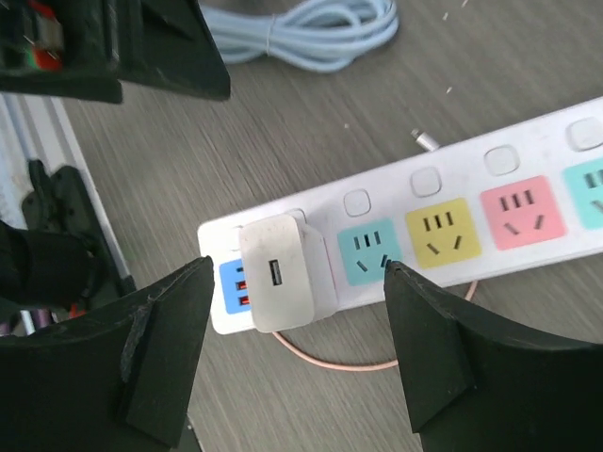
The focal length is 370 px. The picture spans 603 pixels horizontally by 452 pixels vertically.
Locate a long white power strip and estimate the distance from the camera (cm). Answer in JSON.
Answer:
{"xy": [442, 222], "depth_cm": 20.8}

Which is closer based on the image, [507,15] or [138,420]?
[138,420]

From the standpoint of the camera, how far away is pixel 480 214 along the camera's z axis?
20.2 cm

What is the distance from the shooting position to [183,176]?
1.018ft

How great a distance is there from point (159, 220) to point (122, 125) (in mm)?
104

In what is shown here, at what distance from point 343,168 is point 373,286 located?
0.093m

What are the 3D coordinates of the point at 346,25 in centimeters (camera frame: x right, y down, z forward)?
(3.3, -15.1, 27.7)

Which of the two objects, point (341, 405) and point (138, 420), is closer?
point (138, 420)

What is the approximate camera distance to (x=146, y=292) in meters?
0.104

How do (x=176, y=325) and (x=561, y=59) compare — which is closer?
(x=176, y=325)

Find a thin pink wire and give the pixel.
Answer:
[346,366]

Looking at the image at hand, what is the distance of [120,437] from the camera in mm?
80

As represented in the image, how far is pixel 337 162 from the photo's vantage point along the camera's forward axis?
0.268 metres

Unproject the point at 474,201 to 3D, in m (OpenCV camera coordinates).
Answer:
(0.095, -0.014, 0.204)

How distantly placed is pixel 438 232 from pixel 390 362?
3.53 inches

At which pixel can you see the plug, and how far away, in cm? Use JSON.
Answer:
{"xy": [283, 273], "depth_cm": 17.4}

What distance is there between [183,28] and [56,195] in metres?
0.274

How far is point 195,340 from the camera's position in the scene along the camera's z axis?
12.8cm

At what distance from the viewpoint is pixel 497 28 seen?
0.244m

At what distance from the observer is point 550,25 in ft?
0.767
